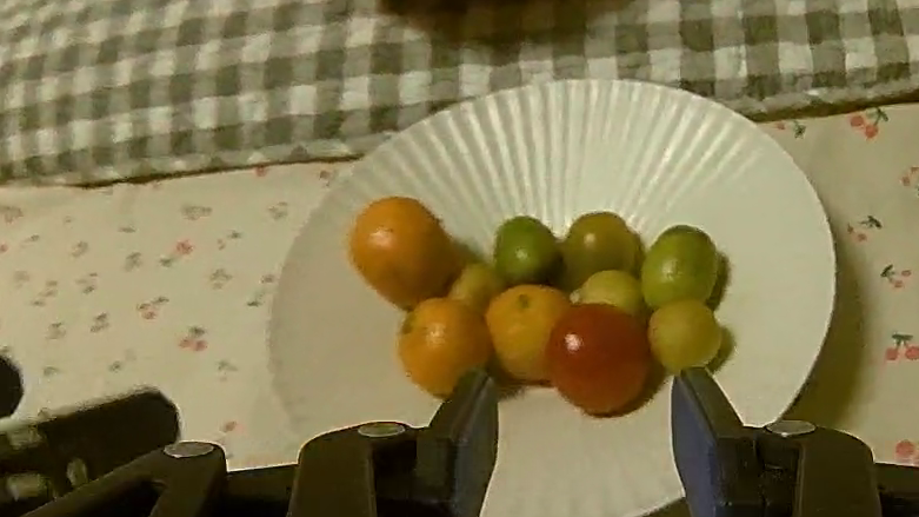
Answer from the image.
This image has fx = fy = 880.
Find the true width of the red tomato at pixel 599,359. Round it.
approximately 4 cm

For the red tomato at pixel 599,359 and the white ribbed plate at pixel 701,156, whose distance to the camera is larger?
the white ribbed plate

